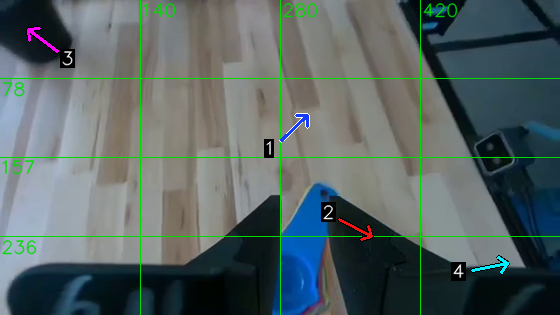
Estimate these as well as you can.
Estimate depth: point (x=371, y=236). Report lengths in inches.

3 inches

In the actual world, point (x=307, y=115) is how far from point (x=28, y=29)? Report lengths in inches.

16 inches

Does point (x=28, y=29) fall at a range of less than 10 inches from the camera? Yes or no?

No

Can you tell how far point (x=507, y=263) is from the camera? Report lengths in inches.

13 inches

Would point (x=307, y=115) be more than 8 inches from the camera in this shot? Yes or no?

Yes

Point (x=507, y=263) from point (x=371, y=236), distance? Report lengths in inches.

14 inches

